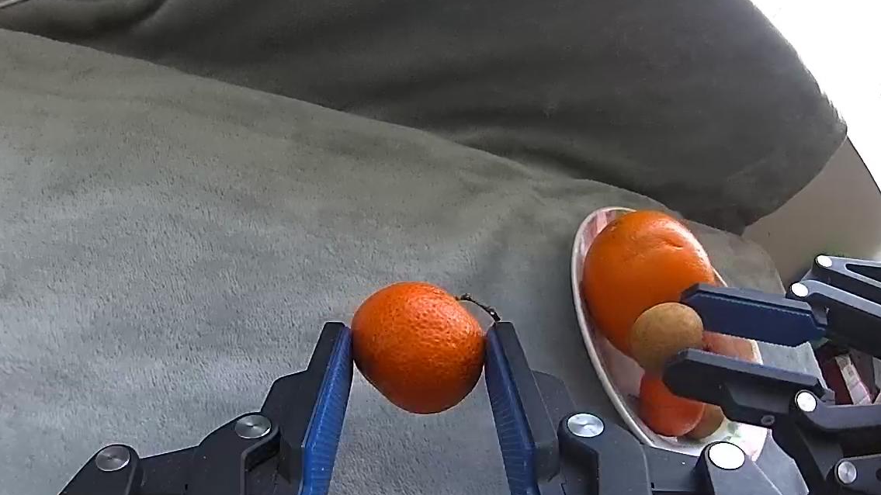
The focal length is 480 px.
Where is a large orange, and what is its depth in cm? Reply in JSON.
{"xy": [417, 343], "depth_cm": 11.1}
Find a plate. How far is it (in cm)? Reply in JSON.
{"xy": [620, 396], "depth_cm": 19.1}
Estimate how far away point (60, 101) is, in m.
0.170
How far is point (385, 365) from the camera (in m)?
0.112
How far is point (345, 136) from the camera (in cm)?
24.9
